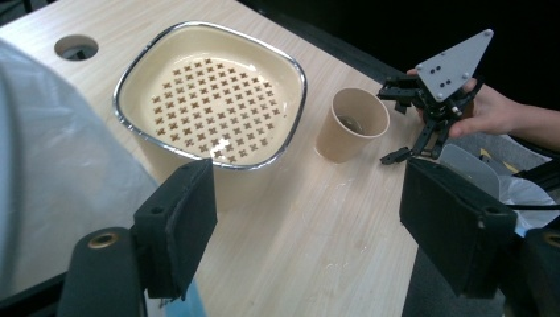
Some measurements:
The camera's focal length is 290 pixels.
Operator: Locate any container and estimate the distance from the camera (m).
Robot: 210,99, 0.262 m
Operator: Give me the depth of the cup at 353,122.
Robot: 0.385 m
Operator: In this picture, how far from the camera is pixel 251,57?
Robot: 0.285 m
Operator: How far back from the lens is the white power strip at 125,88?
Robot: The camera can't see the white power strip from here.
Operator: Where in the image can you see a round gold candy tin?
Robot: I can't find the round gold candy tin in this picture.
